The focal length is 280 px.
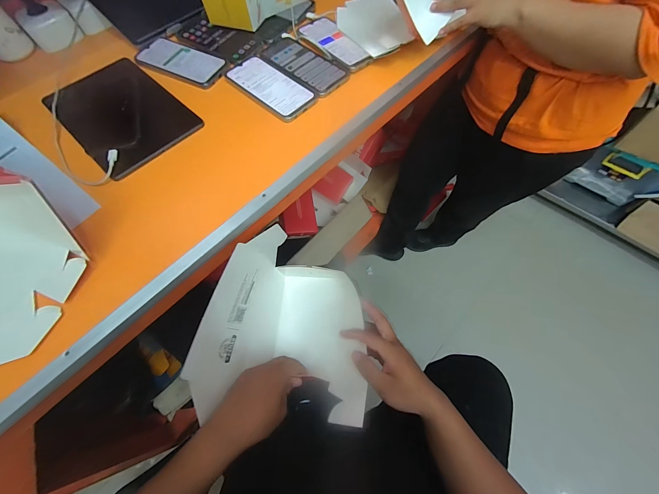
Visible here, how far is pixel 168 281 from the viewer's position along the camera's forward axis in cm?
34.5

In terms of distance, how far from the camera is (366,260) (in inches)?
50.73

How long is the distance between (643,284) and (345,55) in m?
1.857

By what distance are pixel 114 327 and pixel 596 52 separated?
2.612ft

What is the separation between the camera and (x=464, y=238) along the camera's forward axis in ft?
4.499

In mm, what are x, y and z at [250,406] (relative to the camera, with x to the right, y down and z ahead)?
(-99, 200, 347)

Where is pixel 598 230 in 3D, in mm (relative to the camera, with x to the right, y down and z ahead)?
(1334, -79, 1371)

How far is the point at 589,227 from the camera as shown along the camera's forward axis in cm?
138.7

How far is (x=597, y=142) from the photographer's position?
59.8 centimetres

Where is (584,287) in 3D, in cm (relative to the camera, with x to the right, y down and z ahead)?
(143.8, 22.7, 156.2)

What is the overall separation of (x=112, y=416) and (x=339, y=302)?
2.331 feet

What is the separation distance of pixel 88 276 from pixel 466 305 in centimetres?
143.7

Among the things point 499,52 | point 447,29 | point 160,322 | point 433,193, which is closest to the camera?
point 447,29

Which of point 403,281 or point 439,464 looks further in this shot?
point 403,281

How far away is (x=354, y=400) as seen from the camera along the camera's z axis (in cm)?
39.2

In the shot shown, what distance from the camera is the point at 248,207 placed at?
15.38 inches

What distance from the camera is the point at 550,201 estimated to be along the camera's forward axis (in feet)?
4.661

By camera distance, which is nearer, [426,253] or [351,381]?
[351,381]

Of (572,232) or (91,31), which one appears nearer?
(91,31)

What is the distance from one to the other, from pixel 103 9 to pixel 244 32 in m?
0.297

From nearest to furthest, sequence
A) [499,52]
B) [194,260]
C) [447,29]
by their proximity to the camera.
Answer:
1. [194,260]
2. [447,29]
3. [499,52]

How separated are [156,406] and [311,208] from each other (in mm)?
721

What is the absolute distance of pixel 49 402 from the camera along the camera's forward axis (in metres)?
0.323
